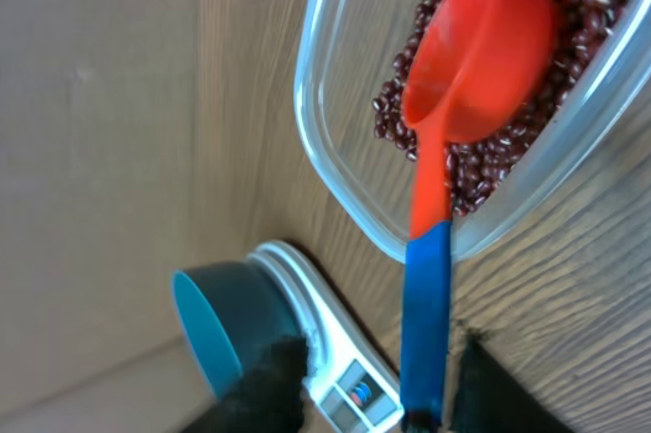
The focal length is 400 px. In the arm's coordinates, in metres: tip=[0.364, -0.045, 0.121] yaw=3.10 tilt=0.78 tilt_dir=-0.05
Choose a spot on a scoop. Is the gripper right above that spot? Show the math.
Scoop: pixel (487, 45)
Spot straight below the gripper: (595, 202)
Offset right in the picture: about -0.028 m
Offset up in the picture: about 0.066 m
Picture right, in the arm's axes = (cos(yaw), sin(yaw)) = (cos(3.10), sin(3.10)) = (-0.999, 0.042)
Picture up, in the arm's axes = (-sin(yaw), cos(yaw)) = (-0.042, -0.999)
Move = offset right * picture right + offset up * picture up = -0.028 * (-0.999, 0.042) + 0.066 * (-0.042, -0.999) = (0.025, -0.067) m
Goal = tip + move = (0.364, -0.045) + (0.025, -0.067) = (0.389, -0.112) m
Length of the move = sqrt(0.025^2 + (-0.067)^2) = 0.072 m
Lined up (within 0.02 m)? 0.072 >= 0.02, so no
